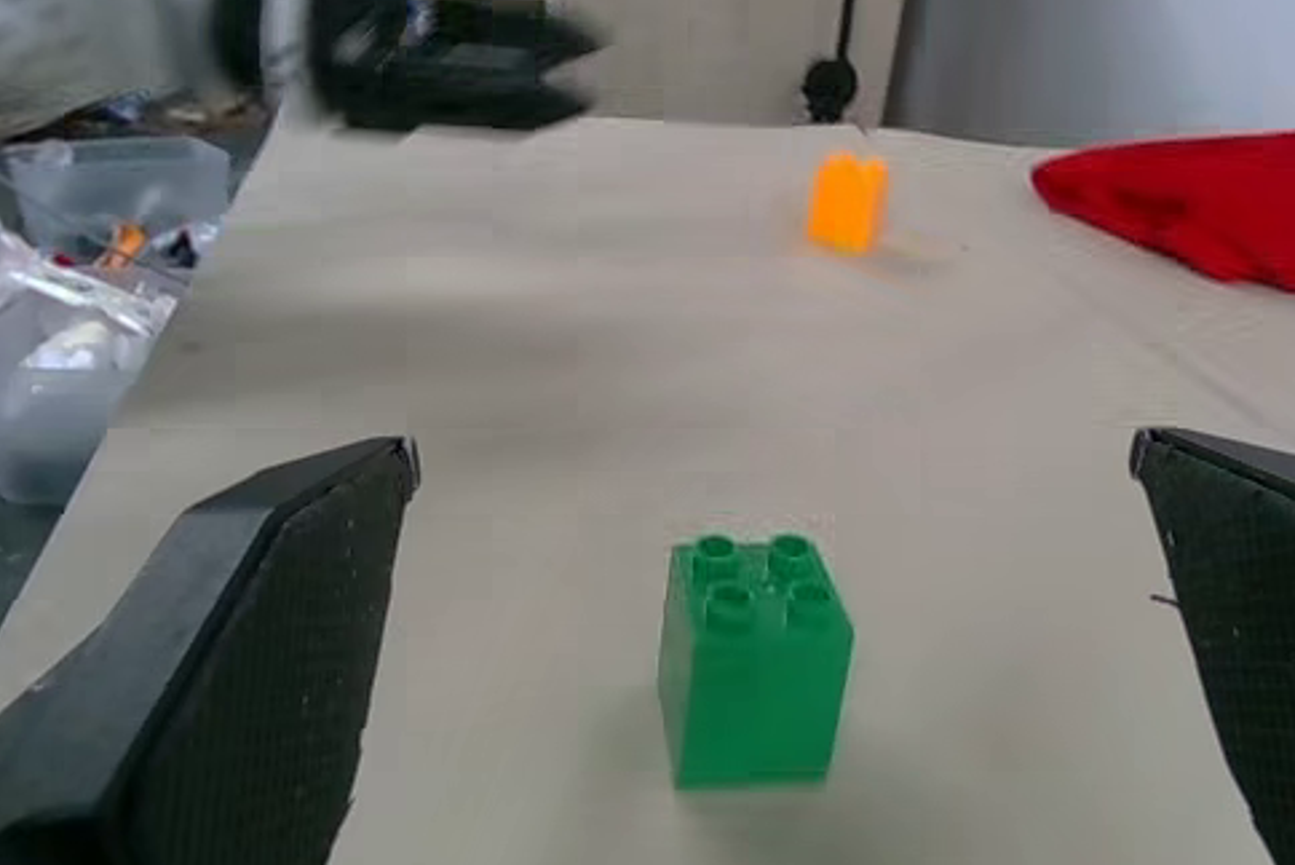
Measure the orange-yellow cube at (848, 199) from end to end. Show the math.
Real size ≈ 4.9 cm
Edges: (840, 251), (856, 155)
Apparent size = √((856 - 840)² + (251 - 155)²) = 97 px
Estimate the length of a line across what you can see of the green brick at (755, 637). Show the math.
Real size ≈ 4.8 cm
Edges: (755, 544), (755, 783)
Apparent size = 783 - 544 = 239 px
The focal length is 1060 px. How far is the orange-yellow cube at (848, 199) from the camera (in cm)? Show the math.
Depth = focal length × real size / apparent size = 1060 × 4.9 / 97 = 53.5 cm
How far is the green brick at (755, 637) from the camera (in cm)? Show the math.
Depth = focal length × real size / apparent size = 1060 × 4.8 / 239 = 21.3 cm
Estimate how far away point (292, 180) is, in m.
0.53
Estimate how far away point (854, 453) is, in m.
0.34
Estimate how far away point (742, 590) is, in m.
0.20
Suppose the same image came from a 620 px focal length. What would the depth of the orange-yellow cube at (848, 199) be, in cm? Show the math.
Depth = focal length × real size / apparent size = 620 × 4.9 / 97 = 31.3 cm
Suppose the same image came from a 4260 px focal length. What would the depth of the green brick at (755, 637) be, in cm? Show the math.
Depth = focal length × real size / apparent size = 4260 × 4.8 / 239 = 85.6 cm
